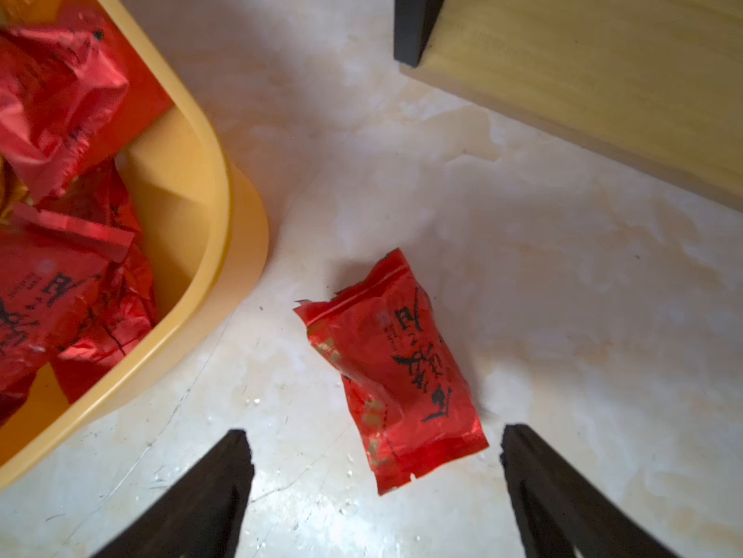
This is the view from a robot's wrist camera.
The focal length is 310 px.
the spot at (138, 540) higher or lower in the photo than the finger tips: lower
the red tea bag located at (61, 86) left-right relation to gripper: left
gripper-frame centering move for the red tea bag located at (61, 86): left by 14.1 cm, up by 9.6 cm
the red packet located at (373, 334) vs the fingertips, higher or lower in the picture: higher
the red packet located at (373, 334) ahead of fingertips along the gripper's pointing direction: 4.9 cm
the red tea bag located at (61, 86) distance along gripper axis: 9.6 cm
